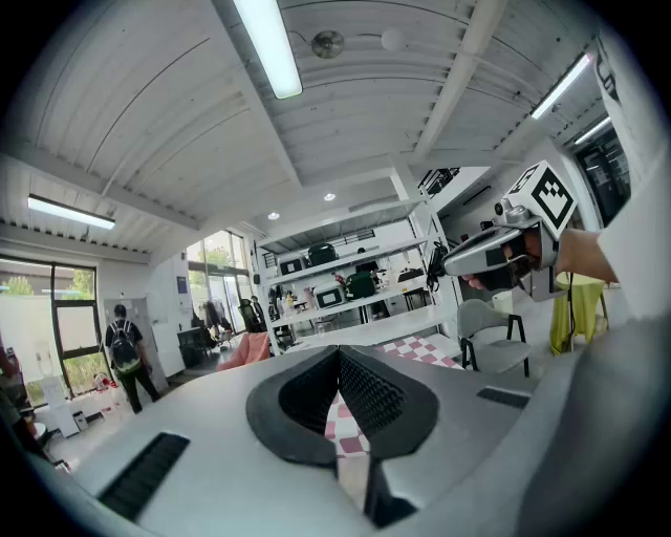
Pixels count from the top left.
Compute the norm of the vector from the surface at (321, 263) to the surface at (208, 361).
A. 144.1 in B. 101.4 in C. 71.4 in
A
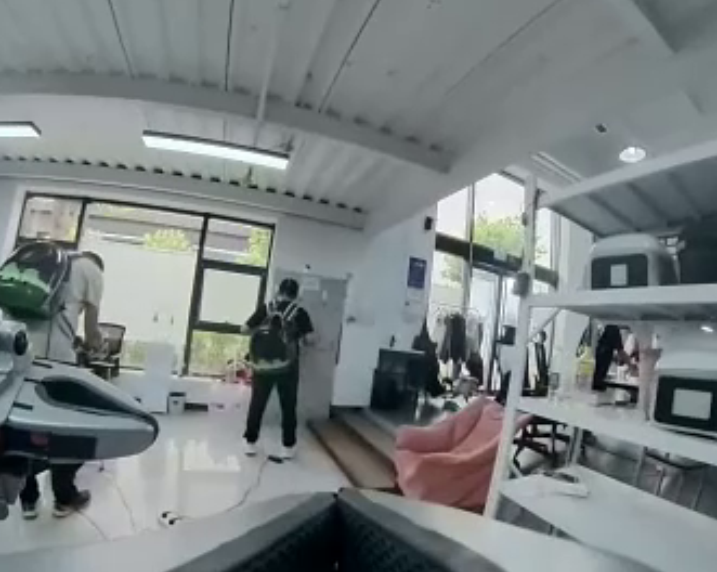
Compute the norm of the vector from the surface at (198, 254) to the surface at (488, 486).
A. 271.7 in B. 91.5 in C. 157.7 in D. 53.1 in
C
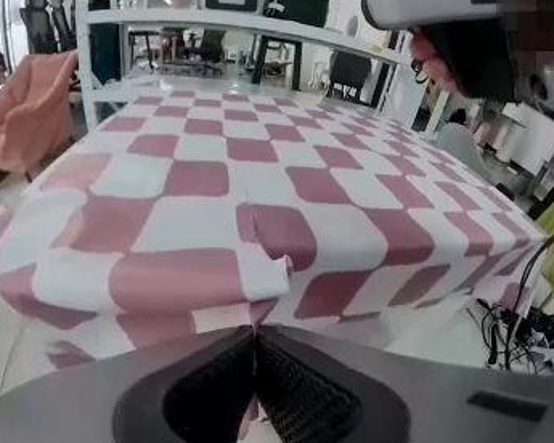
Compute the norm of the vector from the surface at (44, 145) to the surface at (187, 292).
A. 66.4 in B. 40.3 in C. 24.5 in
A
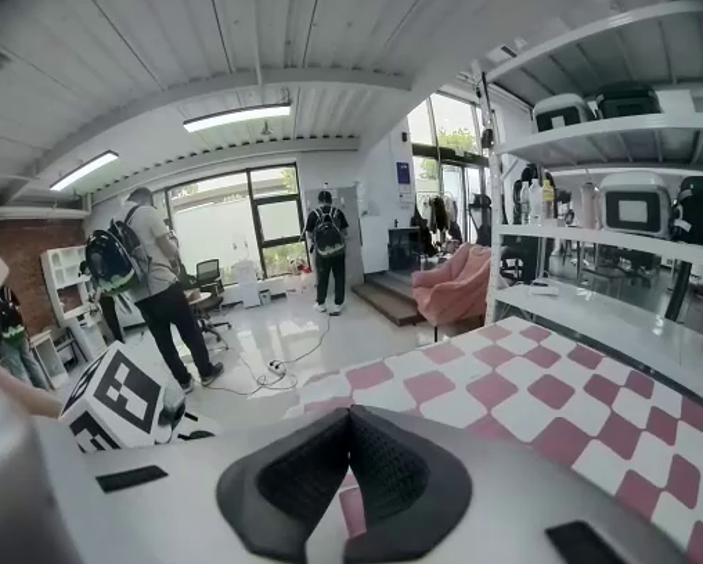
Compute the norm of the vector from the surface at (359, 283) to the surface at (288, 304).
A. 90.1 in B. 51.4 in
B
